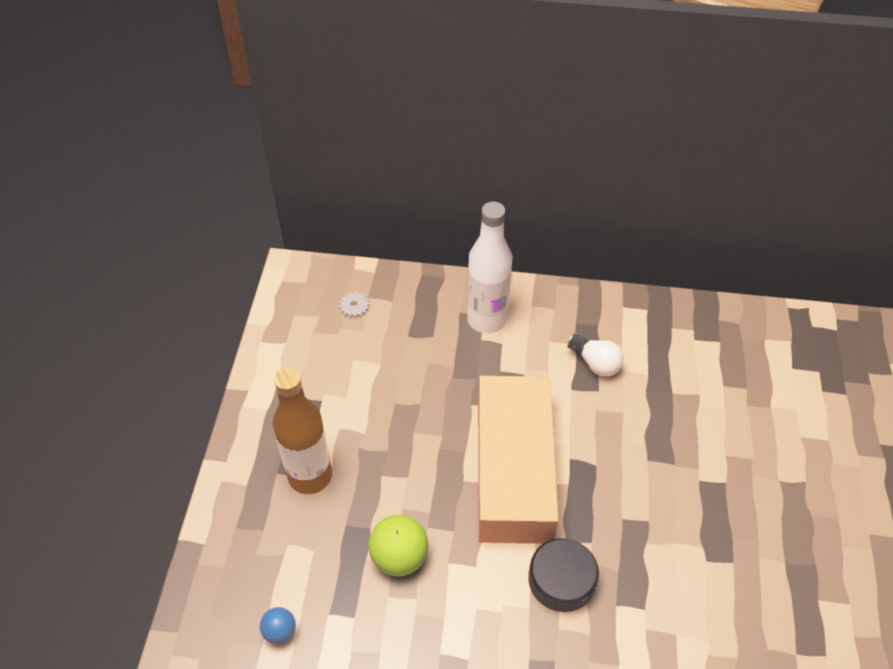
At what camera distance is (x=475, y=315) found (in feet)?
4.586

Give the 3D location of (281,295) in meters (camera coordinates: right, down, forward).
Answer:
(-0.253, -0.059, 1.464)

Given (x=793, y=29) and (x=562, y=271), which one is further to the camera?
(x=562, y=271)

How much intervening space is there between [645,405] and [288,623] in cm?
57.0

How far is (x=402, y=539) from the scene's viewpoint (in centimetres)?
115.2

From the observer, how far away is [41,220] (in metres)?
2.478

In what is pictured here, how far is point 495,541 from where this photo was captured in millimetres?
1217

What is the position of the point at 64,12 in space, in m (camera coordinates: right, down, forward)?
(-1.203, -1.016, 3.013)

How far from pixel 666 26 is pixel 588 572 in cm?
69.0

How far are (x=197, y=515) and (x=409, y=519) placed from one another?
28.7 cm

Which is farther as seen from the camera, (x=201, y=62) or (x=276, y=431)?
(x=201, y=62)

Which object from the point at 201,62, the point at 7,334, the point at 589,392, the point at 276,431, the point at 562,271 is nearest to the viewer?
the point at 276,431

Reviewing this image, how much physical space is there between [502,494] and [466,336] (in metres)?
0.304

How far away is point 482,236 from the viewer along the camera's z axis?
1.283 meters

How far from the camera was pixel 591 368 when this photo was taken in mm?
1359

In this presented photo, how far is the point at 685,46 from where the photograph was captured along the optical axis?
1.230m

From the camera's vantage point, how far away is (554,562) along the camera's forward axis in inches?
46.04

